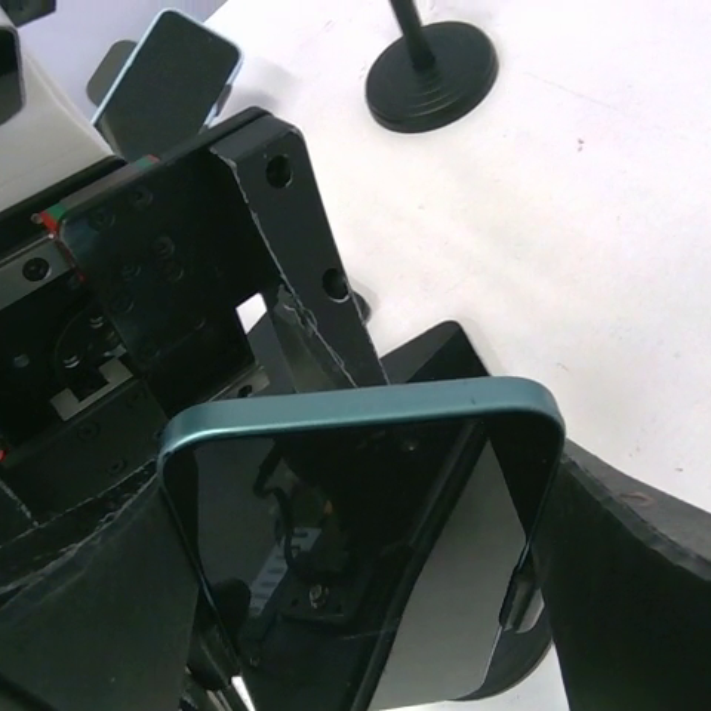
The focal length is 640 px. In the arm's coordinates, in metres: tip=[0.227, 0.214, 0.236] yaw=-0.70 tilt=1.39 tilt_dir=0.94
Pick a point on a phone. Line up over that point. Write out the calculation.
Phone: pixel (353, 496)
Going straight down, the gripper lands at: (528, 587)
Offset right in the picture ≈ 0.009 m, ignoring height (the point only appears left of the landing spot because of the viewpoint)
Offset up in the picture ≈ -0.023 m, ignoring height (the point only appears above the landing spot because of the viewpoint)
Picture right, in the arm's axes = (cos(yaw), sin(yaw)) = (cos(-0.70), sin(-0.70)) = (0.765, -0.644)
Picture up, in the arm's axes = (-sin(yaw), cos(yaw)) = (0.644, 0.765)
Move = offset right * picture right + offset up * picture up = 0.009 * (0.765, -0.644) + (-0.023) * (0.644, 0.765) = (-0.008, -0.023) m
New position = tip + move = (0.227, 0.214) + (-0.008, -0.023) = (0.219, 0.191) m
Distance to move = sqrt((-0.008)^2 + (-0.023)^2) = 0.024 m
Lined up before moving (within 0.02 m)? 0.024 >= 0.02, so no
